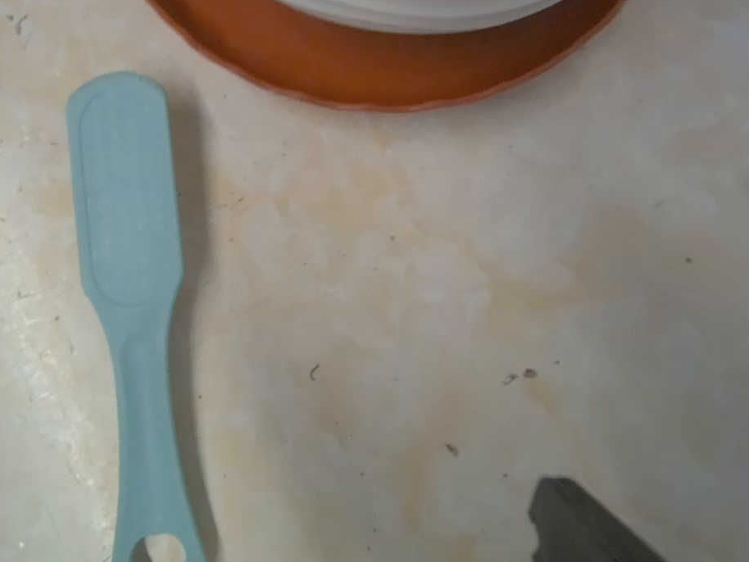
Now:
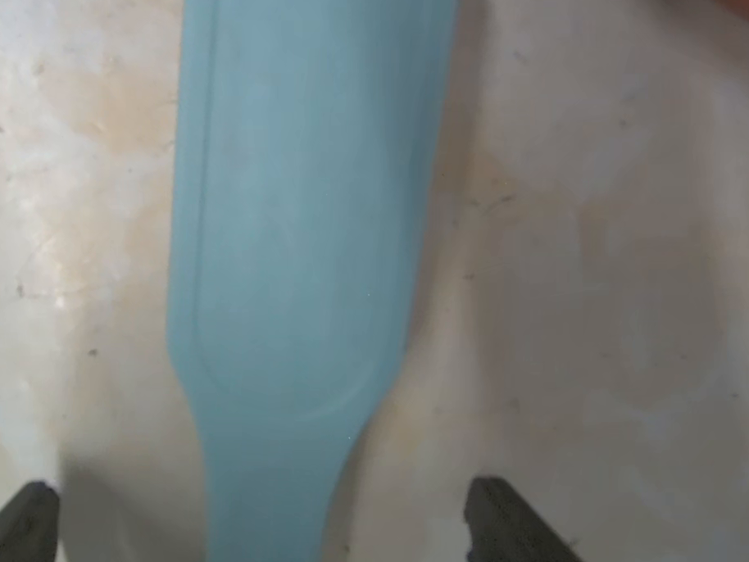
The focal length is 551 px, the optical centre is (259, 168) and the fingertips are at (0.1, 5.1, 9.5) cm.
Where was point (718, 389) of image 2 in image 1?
[365, 268]
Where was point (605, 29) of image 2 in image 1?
[265, 118]
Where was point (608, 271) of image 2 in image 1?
[295, 222]
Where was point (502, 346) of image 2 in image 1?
[255, 270]
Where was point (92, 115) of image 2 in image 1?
[45, 204]
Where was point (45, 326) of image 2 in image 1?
[32, 309]
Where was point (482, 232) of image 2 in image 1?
[231, 218]
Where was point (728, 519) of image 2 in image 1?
[392, 334]
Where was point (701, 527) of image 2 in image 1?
[379, 342]
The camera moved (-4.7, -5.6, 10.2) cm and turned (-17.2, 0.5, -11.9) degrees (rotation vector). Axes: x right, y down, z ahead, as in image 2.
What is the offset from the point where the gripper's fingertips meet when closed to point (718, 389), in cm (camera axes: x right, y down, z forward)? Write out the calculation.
Same point in image 1: (365, 268)
Lens distortion: small
Corrected for the turn = (365, 268) rotated by (17.2, -0.5, 11.9) degrees = (353, 121)
Parallax in x = 353 − 718 = -365 px
Pixels from centre = 353 − 259 = 94 px
Depth = (focal length × move right − pixels from centre × move ahead) ÷ parallax = (551 × (-4.7) − 94 × 10.2) ÷ (-365) = (-2589.7 − 958.8) ÷ (-365) = -3548.5 ÷ (-365) = 9.7 cm
Right of the camera ≈ 8.1 cm
Down from the camera ≈ 3.6 cm
From the fingertips = (right, down, depth) − fingertips = (8.1, 3.6, 9.7) − (0.1, 5.1, 9.5) = (8.0, -1.5, 0.2) cm
Would the fingertips close on that exact spot? no
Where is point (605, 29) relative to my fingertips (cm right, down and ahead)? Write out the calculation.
Same point in image 1: (265, 118)
Lens distortion: small
Corrected for the turn = (265, 118) rotated by (17.2, -0.5, 11.9) degrees = (290, -56)
Parallax in x = 290 − 605 = -315 px
Pixels from centre = 290 − 259 = 31 px
Depth = (focal length × move right − pixels from centre × move ahead) ÷ parallax = (551 × (-4.7) − 31 × 10.2) ÷ (-315) = (-2589.7 − 316.2) ÷ (-315) = -2905.9 ÷ (-315) = 9.2 cm
Right of the camera = (x − centre x) × depth ÷ focal length = (605 − 259) × 9.2 ÷ 551 = 5.8 cm
Down from the camera = (y − centre y) × depth ÷ focal length = (29 − 168) × 9.2 ÷ 551 = -2.3 cm
From the fingertips = (right, down, depth) − fingertips = (5.8, -2.3, 9.2) − (0.1, 5.1, 9.5) = (5.7, -7.4, -0.3) cm
Would the fingertips close on that exact spot? no
